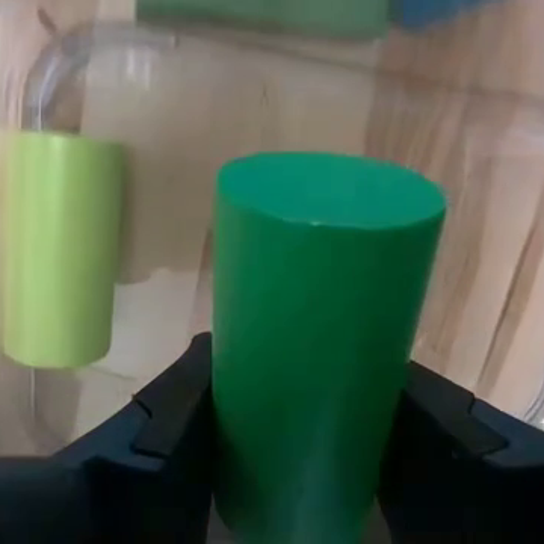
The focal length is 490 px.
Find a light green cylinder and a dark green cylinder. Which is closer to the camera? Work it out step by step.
Light green cylinder: at (61, 248), depth ~ 12.4 cm
Dark green cylinder: at (318, 333), depth ~ 6.2 cm
Depths: 6.2 < 12.4
Closer to the camera: dark green cylinder
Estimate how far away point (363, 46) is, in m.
0.158
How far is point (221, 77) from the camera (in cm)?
15.1
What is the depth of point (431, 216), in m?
0.060
